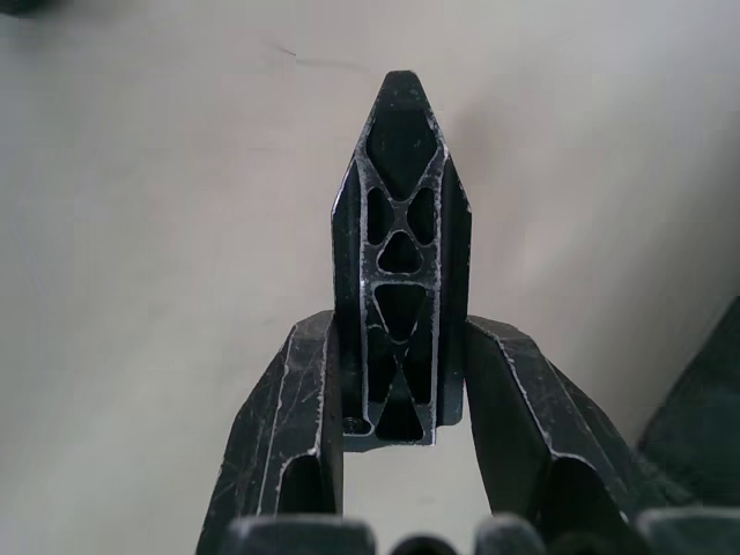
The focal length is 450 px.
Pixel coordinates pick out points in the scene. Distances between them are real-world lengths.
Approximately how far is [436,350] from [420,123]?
42 millimetres

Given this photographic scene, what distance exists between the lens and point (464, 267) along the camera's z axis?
3.31 inches

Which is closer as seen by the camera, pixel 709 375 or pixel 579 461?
pixel 579 461

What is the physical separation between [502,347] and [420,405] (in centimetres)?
2.0

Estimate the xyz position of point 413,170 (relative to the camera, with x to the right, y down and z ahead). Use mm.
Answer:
(8, -19, 81)

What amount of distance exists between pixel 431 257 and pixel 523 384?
0.03 m

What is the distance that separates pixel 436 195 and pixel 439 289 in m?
0.02

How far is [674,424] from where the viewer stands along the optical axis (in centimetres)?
11.6

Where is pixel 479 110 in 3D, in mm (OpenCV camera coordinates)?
(29, -43, 116)

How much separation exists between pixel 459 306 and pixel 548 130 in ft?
0.20

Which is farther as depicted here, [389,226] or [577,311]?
[577,311]

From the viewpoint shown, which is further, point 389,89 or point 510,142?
point 510,142

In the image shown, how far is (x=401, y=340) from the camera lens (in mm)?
84

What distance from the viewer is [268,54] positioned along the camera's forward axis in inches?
4.95

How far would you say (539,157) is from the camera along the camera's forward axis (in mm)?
115

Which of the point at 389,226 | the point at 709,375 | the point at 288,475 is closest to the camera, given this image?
the point at 288,475

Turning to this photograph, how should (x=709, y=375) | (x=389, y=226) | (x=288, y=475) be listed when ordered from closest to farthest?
(x=288, y=475)
(x=389, y=226)
(x=709, y=375)

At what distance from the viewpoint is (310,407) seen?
0.06 meters

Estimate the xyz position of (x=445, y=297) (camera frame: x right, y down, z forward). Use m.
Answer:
(0.014, 0.004, 0.084)

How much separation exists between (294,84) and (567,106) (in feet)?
0.24

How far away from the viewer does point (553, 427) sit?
62 mm

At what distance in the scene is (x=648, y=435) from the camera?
119 millimetres

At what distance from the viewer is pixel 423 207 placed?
8.2 cm
